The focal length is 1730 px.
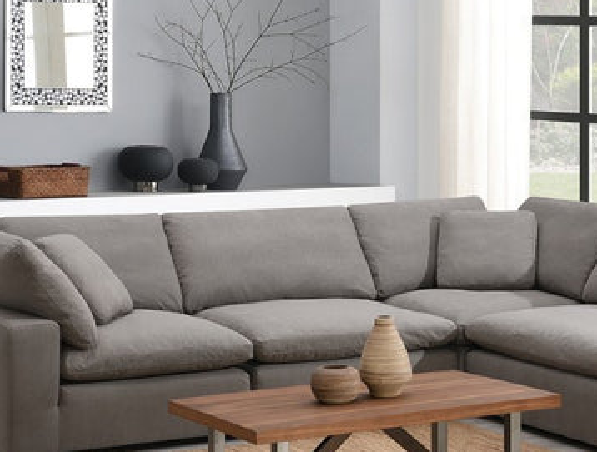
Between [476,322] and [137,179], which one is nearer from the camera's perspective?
[476,322]

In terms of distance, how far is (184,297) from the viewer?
266 inches

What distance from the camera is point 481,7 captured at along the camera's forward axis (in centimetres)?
874

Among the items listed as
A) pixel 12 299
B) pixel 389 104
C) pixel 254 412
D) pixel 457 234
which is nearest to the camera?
pixel 254 412

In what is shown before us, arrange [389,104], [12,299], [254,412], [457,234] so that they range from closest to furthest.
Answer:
[254,412] < [12,299] < [457,234] < [389,104]

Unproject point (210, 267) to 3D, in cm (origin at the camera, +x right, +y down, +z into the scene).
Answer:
(-34, 16, 682)

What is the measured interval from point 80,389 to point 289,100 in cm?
356

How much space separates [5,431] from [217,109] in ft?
10.6

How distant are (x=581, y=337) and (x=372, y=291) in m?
1.26

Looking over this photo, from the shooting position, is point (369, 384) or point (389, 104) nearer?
point (369, 384)

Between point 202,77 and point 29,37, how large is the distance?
3.16ft

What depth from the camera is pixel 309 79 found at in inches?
364

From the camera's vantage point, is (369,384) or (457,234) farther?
(457,234)

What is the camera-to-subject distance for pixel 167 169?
8.54 metres

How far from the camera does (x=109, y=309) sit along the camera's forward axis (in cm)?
617

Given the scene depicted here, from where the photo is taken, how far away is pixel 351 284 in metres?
7.06

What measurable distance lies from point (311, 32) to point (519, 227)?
2329 mm

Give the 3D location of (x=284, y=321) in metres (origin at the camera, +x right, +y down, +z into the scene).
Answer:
(-0.05, 0.35, 6.42)

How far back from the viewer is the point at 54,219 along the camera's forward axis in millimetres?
6665

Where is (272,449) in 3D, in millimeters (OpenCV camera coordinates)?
(-70, 609, 4699)

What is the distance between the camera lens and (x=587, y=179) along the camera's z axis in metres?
8.80

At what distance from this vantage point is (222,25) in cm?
899

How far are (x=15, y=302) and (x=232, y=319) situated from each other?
872 mm
